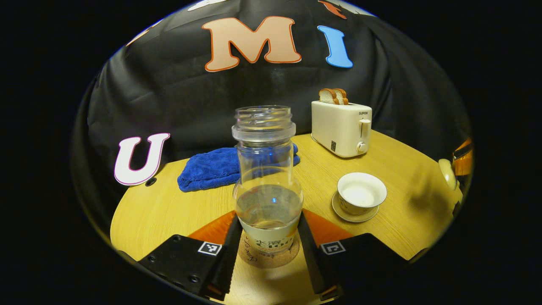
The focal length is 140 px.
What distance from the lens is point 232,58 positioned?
0.309m

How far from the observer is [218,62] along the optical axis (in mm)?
307

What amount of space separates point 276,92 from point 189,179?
0.398 m

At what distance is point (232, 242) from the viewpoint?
0.081 meters

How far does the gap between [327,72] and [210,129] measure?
513 mm

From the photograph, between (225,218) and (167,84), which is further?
(167,84)

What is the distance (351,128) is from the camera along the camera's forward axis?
0.945 feet

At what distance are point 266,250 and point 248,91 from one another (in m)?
0.459

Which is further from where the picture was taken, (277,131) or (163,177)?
(163,177)

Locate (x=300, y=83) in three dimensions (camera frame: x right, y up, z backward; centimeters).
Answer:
(10.7, 28.7, -41.2)

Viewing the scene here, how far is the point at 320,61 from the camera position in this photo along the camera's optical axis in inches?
14.73

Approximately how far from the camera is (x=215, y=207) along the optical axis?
226 millimetres

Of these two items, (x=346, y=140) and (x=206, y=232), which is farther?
(x=346, y=140)

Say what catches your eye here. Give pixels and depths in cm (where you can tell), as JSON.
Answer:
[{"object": "white toaster", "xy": [341, 129], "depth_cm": 30.2}, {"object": "round cork coaster", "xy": [266, 259]}, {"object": "white teacup", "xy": [360, 192], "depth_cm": 17.0}, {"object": "folded blue towel", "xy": [211, 170], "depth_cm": 30.1}, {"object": "cream teacup lid", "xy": [448, 173]}, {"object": "round wooden table", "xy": [402, 212]}]

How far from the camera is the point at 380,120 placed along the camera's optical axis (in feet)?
1.703

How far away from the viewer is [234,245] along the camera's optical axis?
0.276 feet

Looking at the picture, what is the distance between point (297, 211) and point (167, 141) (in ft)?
1.769

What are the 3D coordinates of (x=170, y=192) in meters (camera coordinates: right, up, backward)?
(-0.262, -0.113, -0.268)
